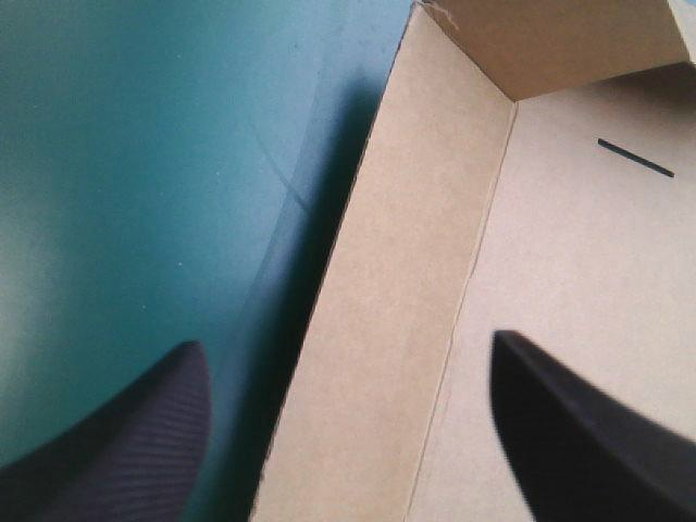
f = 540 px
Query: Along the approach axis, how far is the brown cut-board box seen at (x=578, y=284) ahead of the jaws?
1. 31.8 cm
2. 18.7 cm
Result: 2.
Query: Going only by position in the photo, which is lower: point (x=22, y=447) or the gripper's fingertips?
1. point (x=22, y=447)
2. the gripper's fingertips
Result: 1.
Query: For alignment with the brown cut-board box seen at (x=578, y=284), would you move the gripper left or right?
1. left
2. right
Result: 2.
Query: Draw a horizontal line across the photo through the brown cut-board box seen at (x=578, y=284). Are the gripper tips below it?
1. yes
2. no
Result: 1.
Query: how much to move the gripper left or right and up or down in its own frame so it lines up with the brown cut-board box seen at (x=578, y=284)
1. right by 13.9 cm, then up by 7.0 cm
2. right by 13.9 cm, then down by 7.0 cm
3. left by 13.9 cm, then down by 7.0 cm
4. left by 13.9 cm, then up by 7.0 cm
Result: 2.
